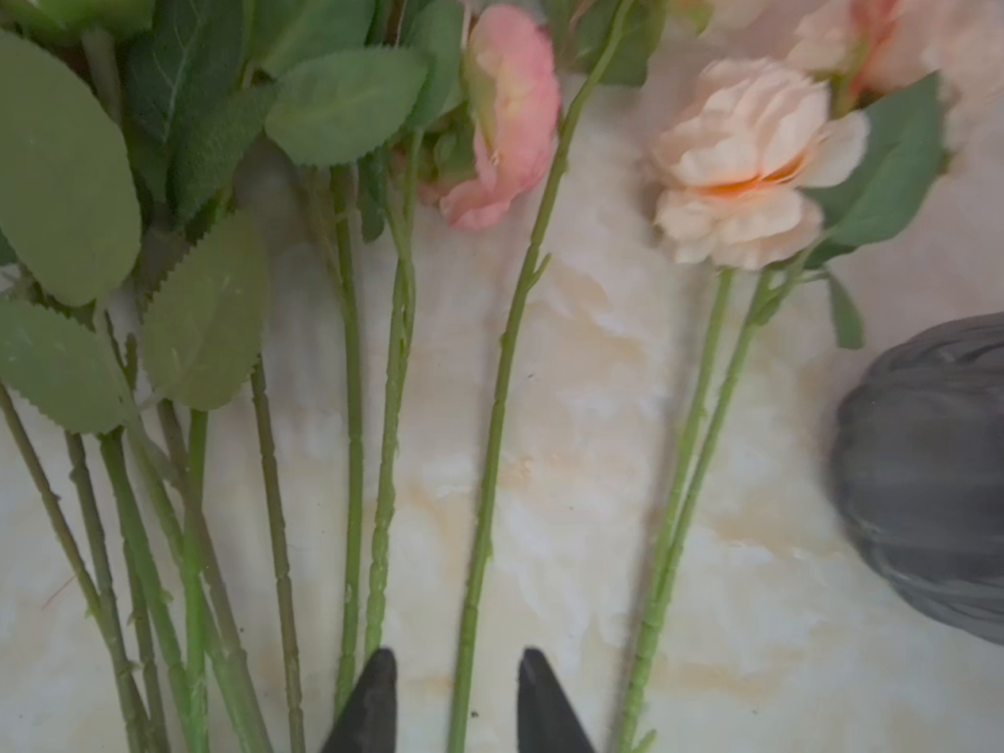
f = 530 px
**Question:** Suppose the arm on whichever side of the frame is closer handles the rose seen at (756, 143). Is that the right-side arm?
**Answer:** Yes

**Question:** If the photo were a map with north at the top, would the thin green stem seen at (534, 262) be south of the rose seen at (756, 143)?
**Answer:** Yes

**Question:** If a robot asked for the leftmost of the thin green stem seen at (534, 262) and the rose seen at (756, 143) picked the thin green stem seen at (534, 262), did it make a mistake?
**Answer:** No

